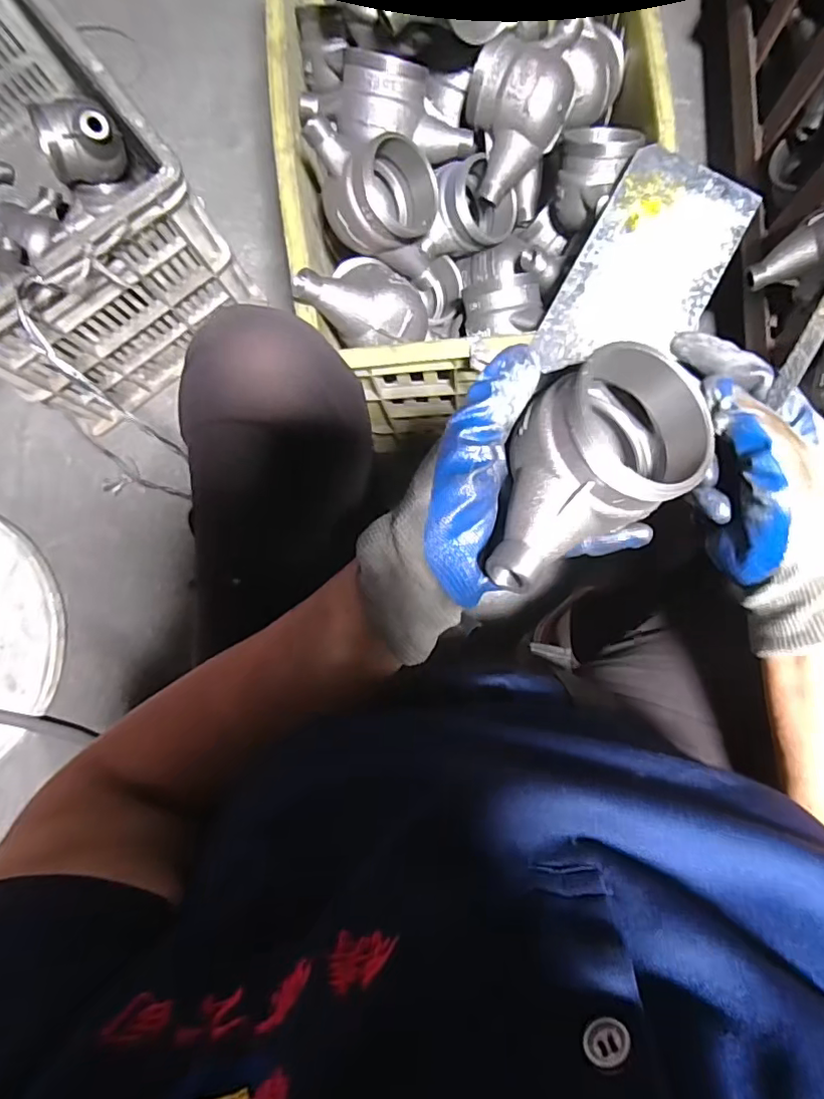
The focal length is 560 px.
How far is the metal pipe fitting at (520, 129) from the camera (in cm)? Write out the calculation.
Edge pixels: (513, 32), (494, 205)
True span ≈ 16.6 cm
Apparent span = √((513 - 494)² + (205 - 32)²) = 174 px
Distance from the camera = focal length × true span / apparent span = 560 × 16.6 / 174 = 53.4 cm
